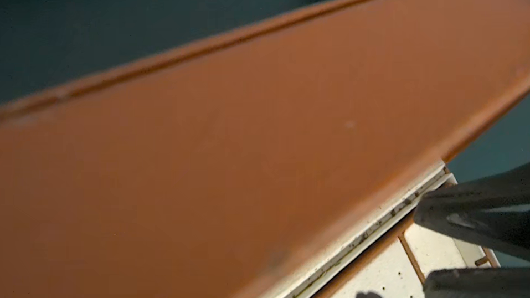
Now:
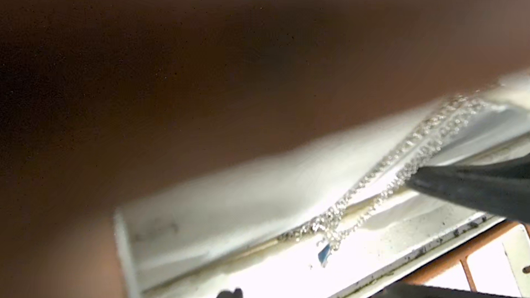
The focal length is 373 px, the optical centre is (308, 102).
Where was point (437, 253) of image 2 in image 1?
[375, 236]
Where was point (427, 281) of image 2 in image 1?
[371, 263]
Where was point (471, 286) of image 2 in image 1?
[410, 259]
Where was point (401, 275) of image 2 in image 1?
[347, 263]
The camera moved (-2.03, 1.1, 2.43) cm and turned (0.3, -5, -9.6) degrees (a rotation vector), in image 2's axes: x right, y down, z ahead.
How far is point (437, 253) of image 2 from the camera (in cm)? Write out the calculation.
In image 1: (375, 236)
Lens distortion: small, but non-square pixels can throw off triangulation
Depth by eye ≈ 19.5 cm
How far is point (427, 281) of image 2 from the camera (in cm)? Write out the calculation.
In image 1: (371, 263)
Lens distortion: small, but non-square pixels can throw off triangulation
Depth by eye ≈ 18.8 cm
